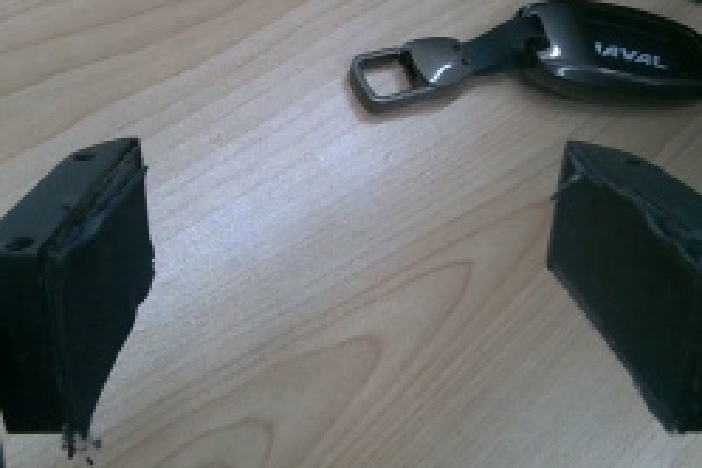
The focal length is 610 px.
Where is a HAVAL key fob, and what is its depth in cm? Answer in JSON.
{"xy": [593, 52], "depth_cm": 21.5}
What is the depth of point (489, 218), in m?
0.195
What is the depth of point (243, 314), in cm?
16.2
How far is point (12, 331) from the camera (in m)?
0.074
